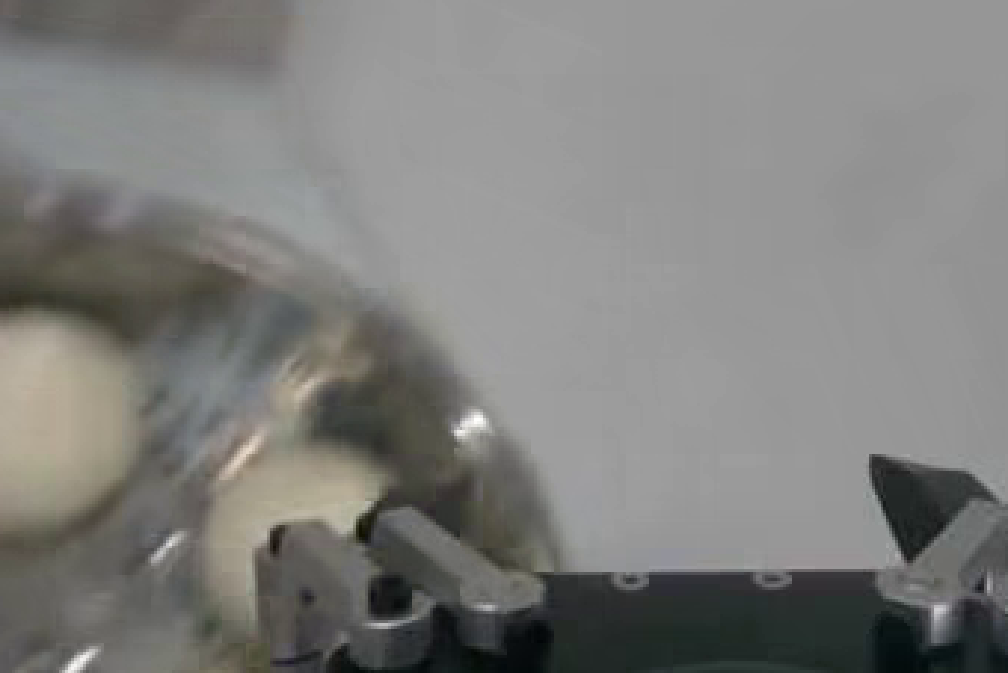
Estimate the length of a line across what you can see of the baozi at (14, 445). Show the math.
Real span: about 7.7 cm
Edge pixels: (14, 309), (14, 535)
Span in pixels = 535 - 309 = 226 px
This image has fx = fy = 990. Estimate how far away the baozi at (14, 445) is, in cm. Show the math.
Depth = focal length * real span / span in pixels = 990 * 7.7 / 226 = 33.7 cm
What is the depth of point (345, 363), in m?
0.382
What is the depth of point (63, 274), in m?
0.364
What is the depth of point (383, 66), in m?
0.761
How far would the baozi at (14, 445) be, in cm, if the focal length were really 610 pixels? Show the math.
Depth = focal length * real span / span in pixels = 610 * 7.7 / 226 = 20.8 cm
